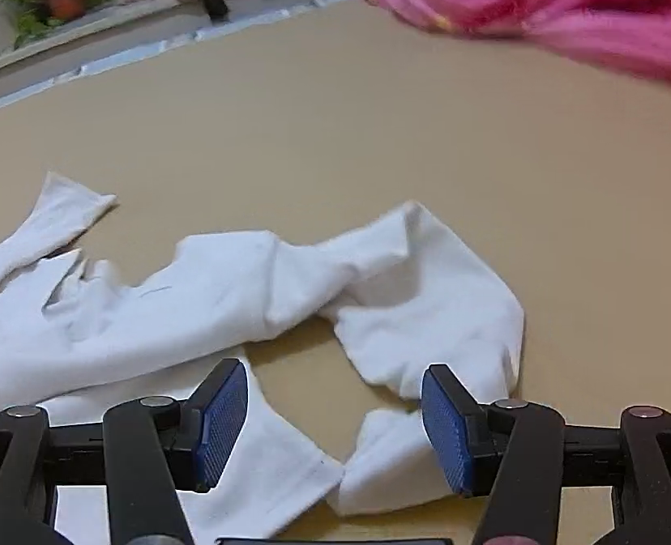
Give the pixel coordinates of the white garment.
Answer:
(180, 315)

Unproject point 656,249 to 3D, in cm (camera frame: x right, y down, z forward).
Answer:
(26.7, -1.6, 45.9)

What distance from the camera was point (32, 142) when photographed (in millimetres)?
1049

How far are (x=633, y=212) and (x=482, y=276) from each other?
0.609ft

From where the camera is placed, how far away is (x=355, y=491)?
307 mm

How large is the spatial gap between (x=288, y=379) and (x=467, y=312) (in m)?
0.134

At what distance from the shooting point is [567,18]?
85.8 cm

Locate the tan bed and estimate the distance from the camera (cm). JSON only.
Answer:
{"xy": [621, 258], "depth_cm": 45.9}

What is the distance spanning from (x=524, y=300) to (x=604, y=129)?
0.322m

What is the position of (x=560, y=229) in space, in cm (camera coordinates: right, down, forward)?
(19.7, -3.6, 51.0)

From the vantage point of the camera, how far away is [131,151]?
88.1cm

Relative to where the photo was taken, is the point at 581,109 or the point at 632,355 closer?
the point at 632,355

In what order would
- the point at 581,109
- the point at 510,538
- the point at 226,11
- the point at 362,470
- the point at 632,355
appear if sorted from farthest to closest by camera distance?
the point at 226,11, the point at 581,109, the point at 632,355, the point at 362,470, the point at 510,538

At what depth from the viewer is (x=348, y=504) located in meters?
0.311

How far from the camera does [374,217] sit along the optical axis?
58.8 cm

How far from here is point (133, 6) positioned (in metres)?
2.000

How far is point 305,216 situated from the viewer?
0.613m

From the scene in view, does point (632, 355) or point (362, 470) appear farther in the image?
point (632, 355)

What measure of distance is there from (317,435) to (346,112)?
1.824 ft
